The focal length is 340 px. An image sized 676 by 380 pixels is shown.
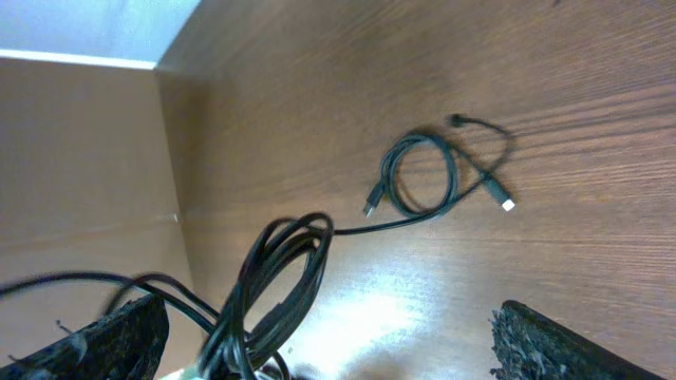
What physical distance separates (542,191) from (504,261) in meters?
0.071

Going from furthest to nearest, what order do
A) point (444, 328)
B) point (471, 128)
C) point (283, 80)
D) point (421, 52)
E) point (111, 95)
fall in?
point (111, 95)
point (283, 80)
point (444, 328)
point (421, 52)
point (471, 128)

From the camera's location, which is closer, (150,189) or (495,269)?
(495,269)

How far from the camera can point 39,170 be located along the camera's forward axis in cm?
76.3

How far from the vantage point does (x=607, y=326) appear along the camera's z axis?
25.3cm

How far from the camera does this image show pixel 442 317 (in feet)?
1.181

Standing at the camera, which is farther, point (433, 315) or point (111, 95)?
point (111, 95)

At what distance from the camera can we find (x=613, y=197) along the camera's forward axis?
24.0 cm

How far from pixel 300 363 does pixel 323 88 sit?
1.488 feet

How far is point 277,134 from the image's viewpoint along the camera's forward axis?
543 millimetres

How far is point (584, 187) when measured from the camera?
0.826ft

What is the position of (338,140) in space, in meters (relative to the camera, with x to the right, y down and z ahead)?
(0.004, -0.063, 0.441)

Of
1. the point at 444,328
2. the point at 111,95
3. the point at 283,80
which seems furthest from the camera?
the point at 111,95

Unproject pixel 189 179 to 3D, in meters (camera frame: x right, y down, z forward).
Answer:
(-0.363, -0.024, 0.855)

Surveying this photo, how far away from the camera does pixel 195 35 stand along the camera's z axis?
0.723m

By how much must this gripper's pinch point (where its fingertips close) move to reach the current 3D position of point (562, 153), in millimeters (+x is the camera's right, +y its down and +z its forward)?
(174, -62, 165)

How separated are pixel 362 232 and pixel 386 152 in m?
0.107

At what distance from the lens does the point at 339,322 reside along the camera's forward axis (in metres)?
0.490

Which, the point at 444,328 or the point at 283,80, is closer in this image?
the point at 444,328

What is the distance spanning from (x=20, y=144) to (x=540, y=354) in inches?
39.73

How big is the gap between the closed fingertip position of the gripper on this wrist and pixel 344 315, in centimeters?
41.0

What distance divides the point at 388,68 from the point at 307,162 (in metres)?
0.183

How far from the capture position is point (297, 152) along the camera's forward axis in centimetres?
50.8

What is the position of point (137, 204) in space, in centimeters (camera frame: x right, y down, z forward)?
(-50.9, 3.7, 88.0)

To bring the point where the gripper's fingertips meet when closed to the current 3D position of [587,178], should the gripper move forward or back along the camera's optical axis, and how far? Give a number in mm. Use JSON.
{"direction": "forward", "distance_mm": 155}

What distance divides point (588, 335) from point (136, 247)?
0.928 metres

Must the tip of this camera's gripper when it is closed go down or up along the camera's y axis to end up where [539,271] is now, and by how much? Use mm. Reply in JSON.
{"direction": "down", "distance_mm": 33}
